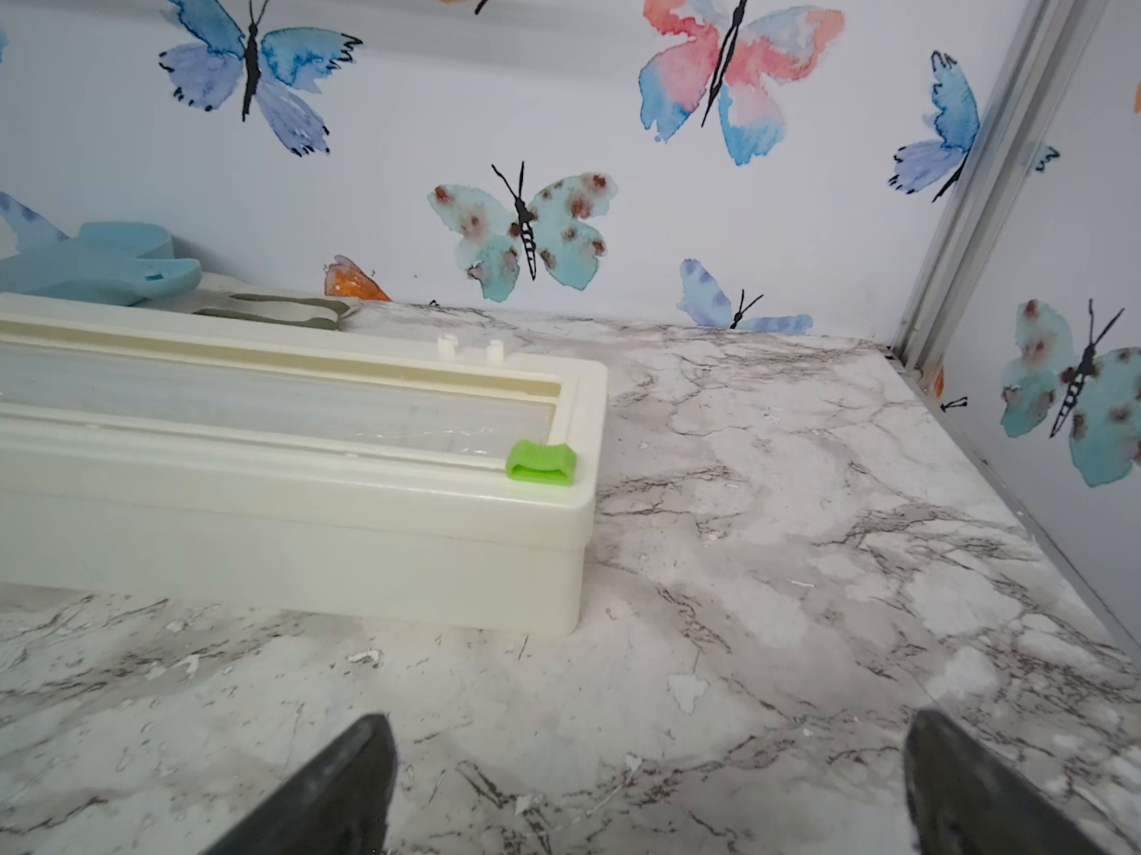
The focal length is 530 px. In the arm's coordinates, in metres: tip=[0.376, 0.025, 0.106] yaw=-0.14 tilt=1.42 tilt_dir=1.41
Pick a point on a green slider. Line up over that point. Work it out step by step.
Green slider: at (535, 462)
Where the gripper would land: below the picture
Error right in the picture ≈ -0.033 m
Error up in the picture ≈ 0.091 m
Picture right, in the arm's axes = (cos(yaw), sin(yaw)) = (cos(-0.14), sin(-0.14)) = (0.990, -0.140)
Picture up, in the arm's axes = (-sin(yaw), cos(yaw)) = (0.140, 0.990)
Move = error right · picture right + error up · picture up = -0.033 · (0.990, -0.140) + 0.091 · (0.140, 0.990) = (-0.020, 0.095) m
Goal = tip + move = (0.376, 0.025) + (-0.020, 0.095) = (0.356, 0.120) m
Distance to move = √((-0.020)² + 0.095²) = 0.097 m
Lined up before the move (within 0.02 m)? 0.097 ≥ 0.02, so no
